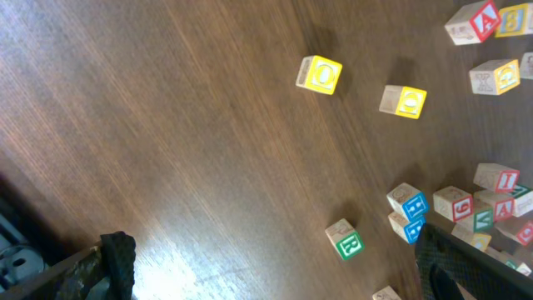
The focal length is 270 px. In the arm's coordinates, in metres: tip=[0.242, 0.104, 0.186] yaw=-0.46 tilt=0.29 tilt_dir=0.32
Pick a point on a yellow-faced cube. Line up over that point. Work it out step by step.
Yellow-faced cube: pixel (319, 73)
Spot straight below the gripper: (226, 135)
Offset right in the picture: about 0.087 m
Offset up in the picture: about 0.062 m
Picture right, in the arm's axes = (cos(yaw), sin(yaw)) = (cos(-0.46), sin(-0.46)) = (0.896, -0.444)
Picture up, in the arm's axes = (-sin(yaw), cos(yaw)) = (0.444, 0.896)
Move = offset right * picture right + offset up * picture up = 0.087 * (0.896, -0.444) + 0.062 * (0.444, 0.896) = (0.105, 0.017) m
Target = tip + move = (0.242, 0.104) + (0.105, 0.017) = (0.347, 0.121) m
Length of the move = sqrt(0.105^2 + 0.017^2) = 0.106 m
Lined up before moving (within 0.02 m)? 0.106 >= 0.02, so no
